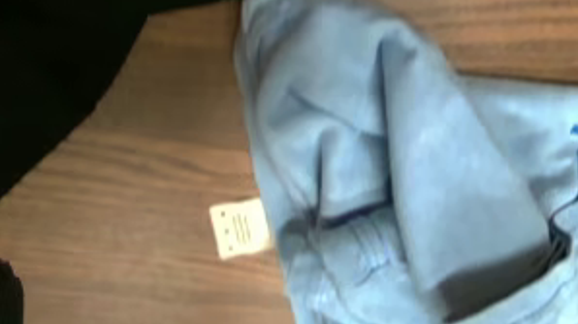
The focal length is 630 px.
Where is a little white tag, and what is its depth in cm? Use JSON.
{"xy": [237, 218], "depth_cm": 27.3}
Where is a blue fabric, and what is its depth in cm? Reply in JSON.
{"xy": [474, 196], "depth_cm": 22.8}
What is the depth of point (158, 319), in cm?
28.5
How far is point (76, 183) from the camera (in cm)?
25.9
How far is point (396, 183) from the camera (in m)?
0.227
